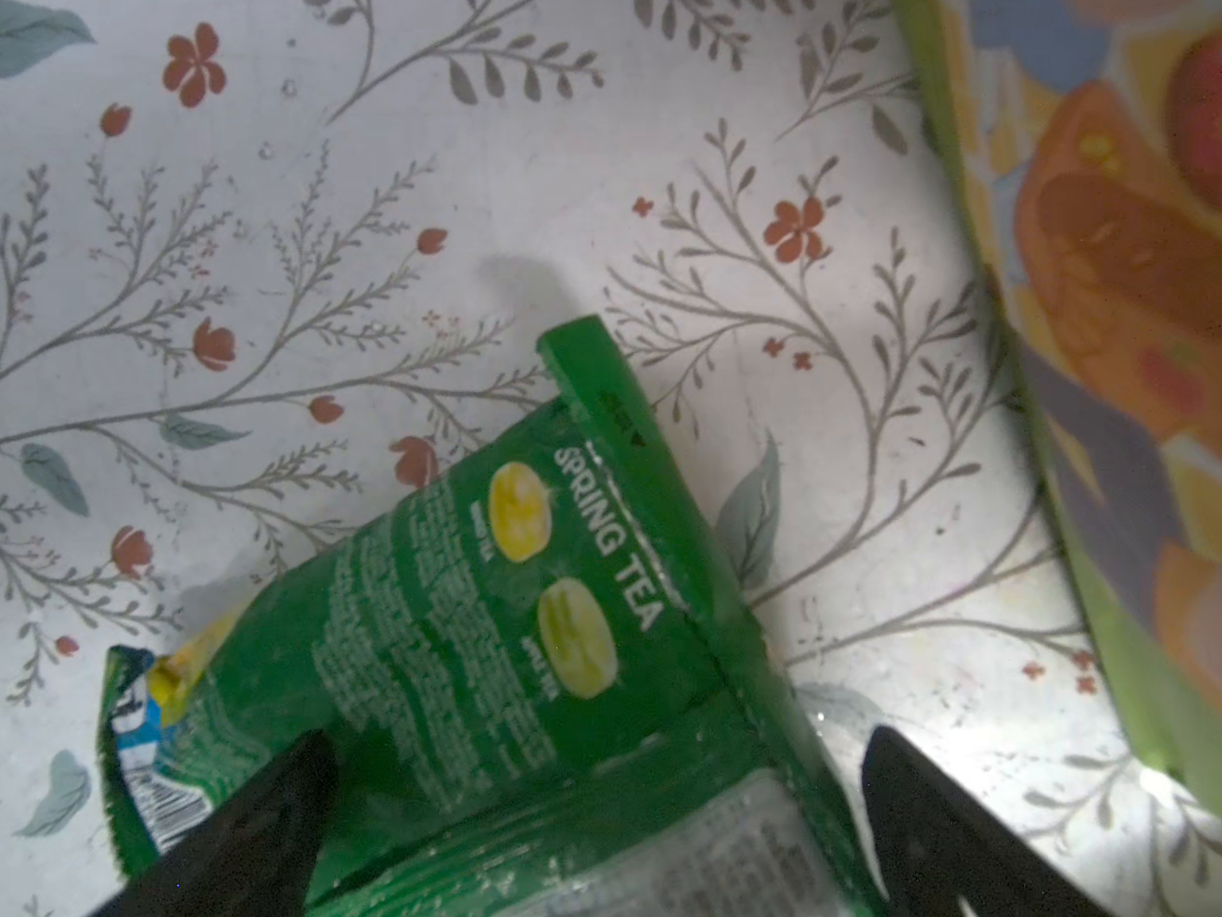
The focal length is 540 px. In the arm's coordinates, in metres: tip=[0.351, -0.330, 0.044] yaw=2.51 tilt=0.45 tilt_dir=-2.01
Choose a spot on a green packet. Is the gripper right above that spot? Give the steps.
Green packet: pixel (587, 771)
Going straight down, the gripper lands at: (591, 765)
Offset right in the image ≈ 0.000 m
Offset up in the image ≈ 0.003 m
Image right, in the arm's axes = (cos(yaw), sin(yaw)) = (cos(2.51), sin(2.51)) = (-0.807, 0.590)
Image up, in the arm's axes = (-sin(yaw), cos(yaw)) = (-0.590, -0.807)
Move = offset right * image right + offset up * image up = 0.000 * (-0.807, 0.590) + 0.003 * (-0.590, -0.807) = (-0.002, -0.002) m
Goal = tip + move = (0.351, -0.330) + (-0.002, -0.002) = (0.349, -0.332) m
Length of the move = sqrt((-0.002)^2 + (-0.002)^2) = 0.003 m
Lined up (within 0.02 m)? 0.003 < 0.02, so yes
